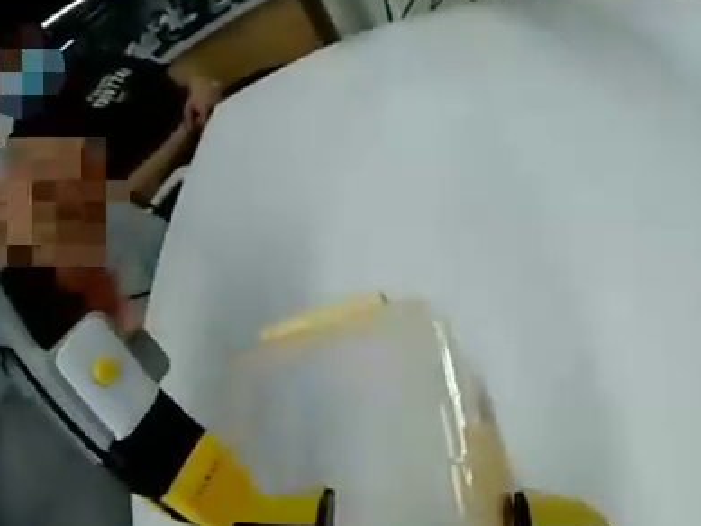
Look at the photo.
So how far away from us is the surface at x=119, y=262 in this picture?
37.6 cm.
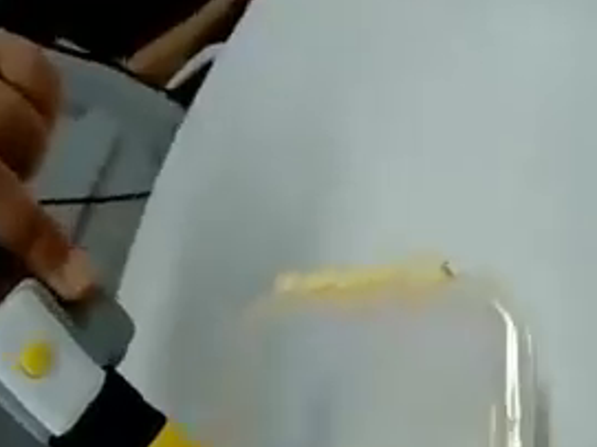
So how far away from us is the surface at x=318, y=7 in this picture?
45.2 cm.
